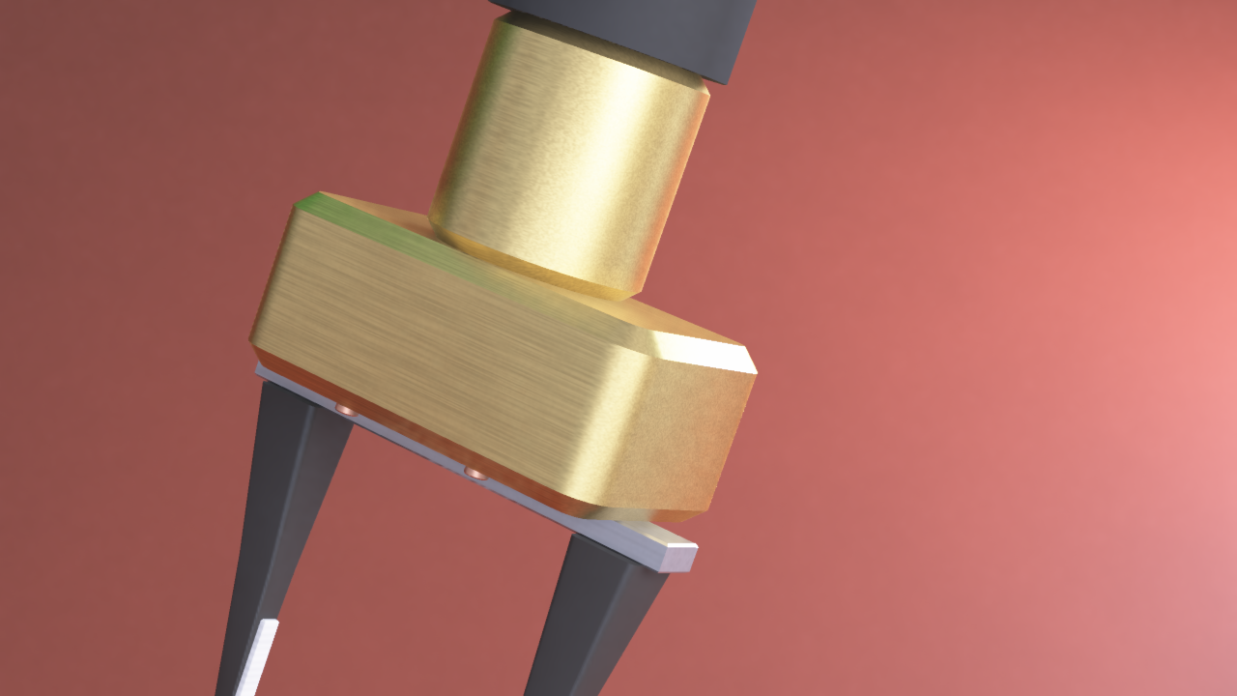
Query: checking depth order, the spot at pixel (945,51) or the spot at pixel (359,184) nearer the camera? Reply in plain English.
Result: The spot at pixel (359,184), by the look of it.
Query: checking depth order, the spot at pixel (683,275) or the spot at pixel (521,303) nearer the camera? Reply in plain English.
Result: The spot at pixel (521,303), by the look of it.
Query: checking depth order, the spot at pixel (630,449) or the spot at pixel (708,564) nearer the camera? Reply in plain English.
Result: The spot at pixel (630,449), by the look of it.
